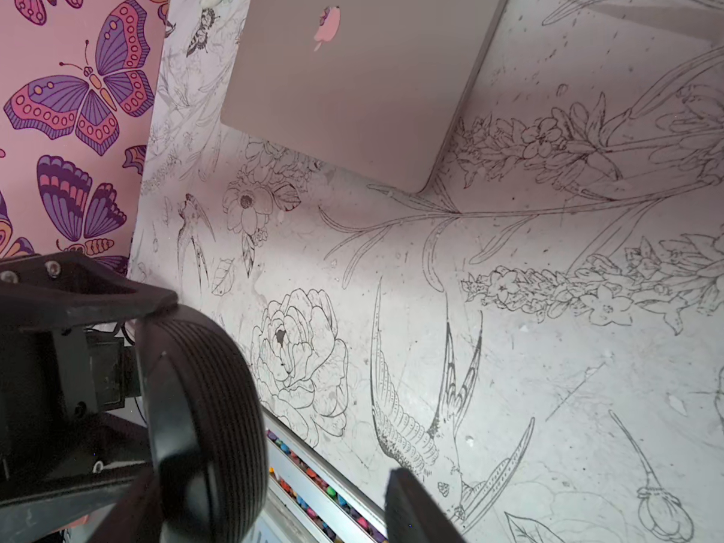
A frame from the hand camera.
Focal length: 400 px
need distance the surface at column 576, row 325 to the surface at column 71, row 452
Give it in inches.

10.3 inches

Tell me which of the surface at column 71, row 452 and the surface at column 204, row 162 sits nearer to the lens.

the surface at column 71, row 452

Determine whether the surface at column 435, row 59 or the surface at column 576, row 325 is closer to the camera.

the surface at column 576, row 325

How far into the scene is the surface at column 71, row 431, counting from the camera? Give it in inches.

6.5 inches

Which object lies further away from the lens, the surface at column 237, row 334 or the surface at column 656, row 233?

the surface at column 237, row 334

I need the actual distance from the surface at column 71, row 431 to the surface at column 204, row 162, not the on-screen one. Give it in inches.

16.4 inches

